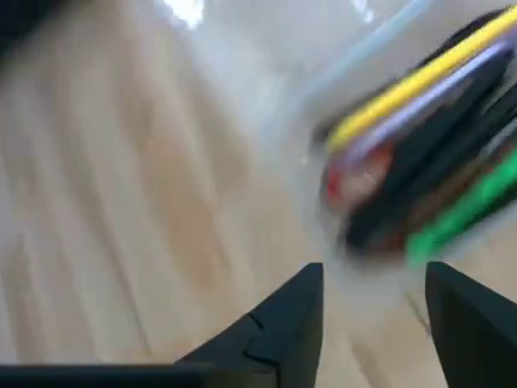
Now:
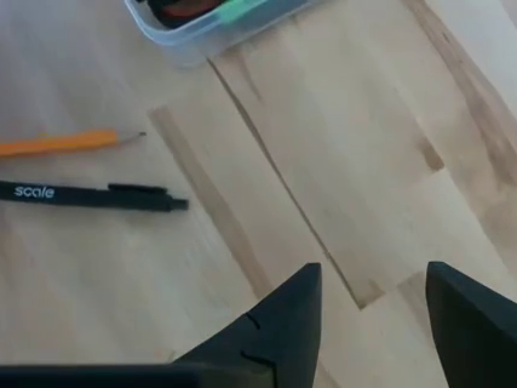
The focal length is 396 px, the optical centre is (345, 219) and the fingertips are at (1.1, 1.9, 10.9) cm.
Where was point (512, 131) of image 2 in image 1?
out of view
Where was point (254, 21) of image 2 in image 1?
[447, 248]
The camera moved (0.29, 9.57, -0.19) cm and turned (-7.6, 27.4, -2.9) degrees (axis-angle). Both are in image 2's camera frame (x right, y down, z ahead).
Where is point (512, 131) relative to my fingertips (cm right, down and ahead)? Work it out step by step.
Same point in image 1: out of view, so can't triangulate
Depth ≈ 24.5 cm
Right of the camera = (x − centre x) × depth / focal length = (512 − 345) × 24.5 / 396 = 10.3 cm
Down from the camera = (y − centre y) × depth / focal length = (131 − 219) × 24.5 / 396 = -5.4 cm
From the fingertips = (right, down, depth) − fingertips = (10.3, -5.4, 24.5) − (1.1, 1.9, 10.9) = (9.2, -7.3, 13.6) cm
If I closed now, would that point be between the fingertips? no
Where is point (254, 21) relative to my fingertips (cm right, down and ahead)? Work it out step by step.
Same point in image 1: (447, 248)
Lens distortion: small
With the camera's turn undone = (447, 248) rotated by (7.6, -27.4, 2.9) degrees = (253, 195)
Parallax in y = 195 − 21 = 174 px
Pixels from centre = 195 − 219 = -24 px
Depth = (focal length × move down − pixels from centre × move ahead) / parallax = (396 × 9.57 − (-24) × (-0.19)) / 174 = (3789.72 − 4.56) / 174 = 3785.16 / 174 = 21.8 cm
Right of the camera = (x − centre x) × depth / focal length = (254 − 345) × 21.8 / 396 = -5.0 cm
Down from the camera = (y − centre y) × depth / focal length = (21 − 219) × 21.8 / 396 = -10.9 cm
From the fingertips = (right, down, depth) − fingertips = (-5.0, -10.9, 21.8) − (1.1, 1.9, 10.9) = (-6.1, -12.8, 10.9) cm
If I closed now, would that point be between the fingertips? no
